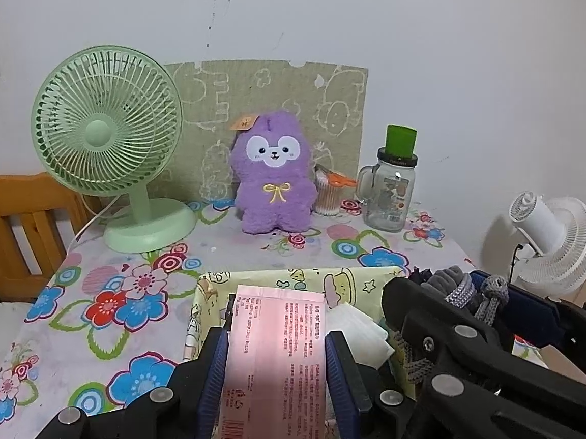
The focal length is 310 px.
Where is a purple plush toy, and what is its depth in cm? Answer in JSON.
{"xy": [273, 174], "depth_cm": 49.5}
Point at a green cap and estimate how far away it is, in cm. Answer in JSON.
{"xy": [401, 141], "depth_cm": 45.9}
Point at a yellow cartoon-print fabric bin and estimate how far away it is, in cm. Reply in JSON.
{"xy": [301, 280], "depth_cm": 28.6}
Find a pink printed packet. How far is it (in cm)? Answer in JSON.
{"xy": [275, 389], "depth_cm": 10.7}
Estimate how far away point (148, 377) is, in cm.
29.0
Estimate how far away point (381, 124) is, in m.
0.57
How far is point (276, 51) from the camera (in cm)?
48.1
